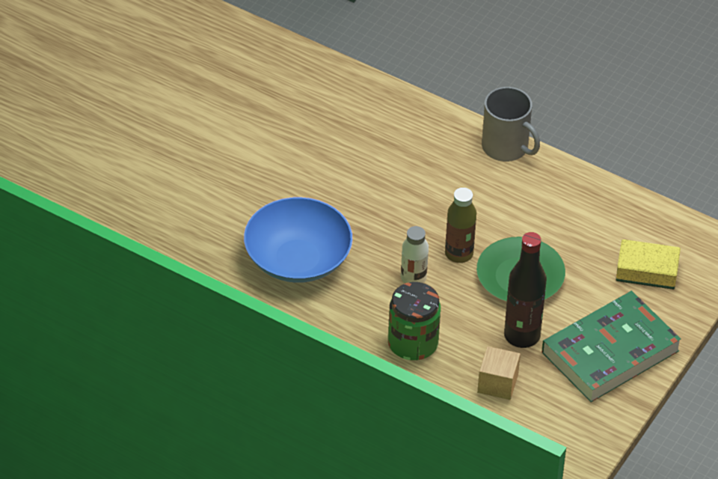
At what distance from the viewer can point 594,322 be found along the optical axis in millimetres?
4995

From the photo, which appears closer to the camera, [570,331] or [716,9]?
[570,331]

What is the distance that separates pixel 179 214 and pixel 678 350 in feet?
2.84

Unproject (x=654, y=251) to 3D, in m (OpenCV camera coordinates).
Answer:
(0.487, 0.020, 5.092)

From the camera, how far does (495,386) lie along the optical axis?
4909 millimetres

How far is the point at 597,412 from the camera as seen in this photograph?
193.42 inches

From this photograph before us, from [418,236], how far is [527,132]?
352mm

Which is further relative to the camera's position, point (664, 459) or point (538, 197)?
point (664, 459)

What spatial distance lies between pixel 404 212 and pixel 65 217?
2.242 ft

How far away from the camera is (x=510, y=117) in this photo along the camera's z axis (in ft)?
17.39

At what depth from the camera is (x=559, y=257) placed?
16.742 ft

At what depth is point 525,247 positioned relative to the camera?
15.886 feet

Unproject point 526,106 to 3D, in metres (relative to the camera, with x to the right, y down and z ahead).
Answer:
(0.284, -0.226, 5.255)

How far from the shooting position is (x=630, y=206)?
17.088 feet

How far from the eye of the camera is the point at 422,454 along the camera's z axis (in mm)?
4652

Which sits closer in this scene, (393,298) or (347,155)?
(393,298)

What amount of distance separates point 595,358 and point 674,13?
2051mm
